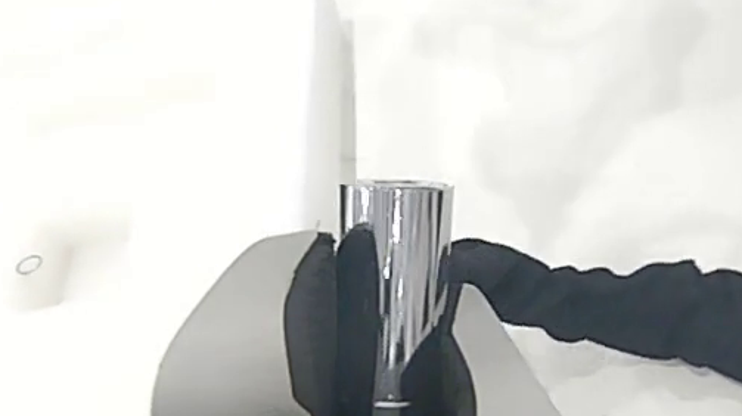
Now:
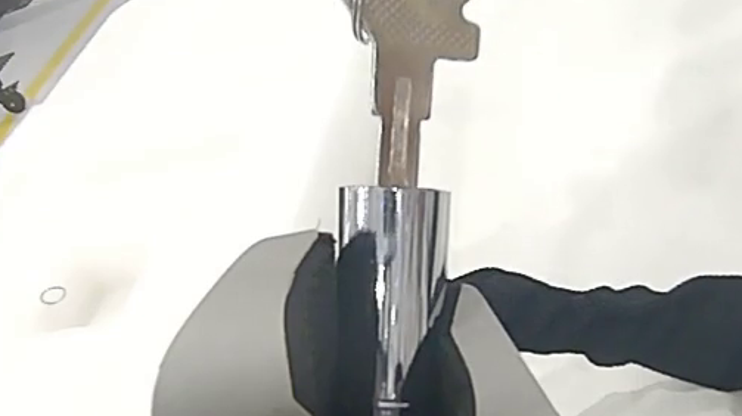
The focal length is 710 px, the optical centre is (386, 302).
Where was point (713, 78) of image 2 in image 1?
[668, 5]
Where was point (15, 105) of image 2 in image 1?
out of view
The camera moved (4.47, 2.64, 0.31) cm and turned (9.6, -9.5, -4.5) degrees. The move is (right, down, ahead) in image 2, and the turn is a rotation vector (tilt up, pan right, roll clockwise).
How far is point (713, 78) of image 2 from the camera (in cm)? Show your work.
Match in image 1: (668, 5)
Lens distortion: small
With the camera's turn undone = (668, 5) rotated by (-9.6, 9.5, 4.5) degrees = (815, 146)
Disparity in x = 815 - 713 = 102 px
Pixels from centre = 815 - 386 = 429 px
Depth = (focal length · move right - pixels from centre · move ahead) / disparity = (710 · 4.47 - 429 · 0.31) / 102 = (3173.7 - 132.99) / 102 = 3040.71 / 102 = 29.8 cm
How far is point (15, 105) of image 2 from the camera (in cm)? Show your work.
Match in image 1: out of view, so can't triangulate
Depth ≈ 240.8 cm
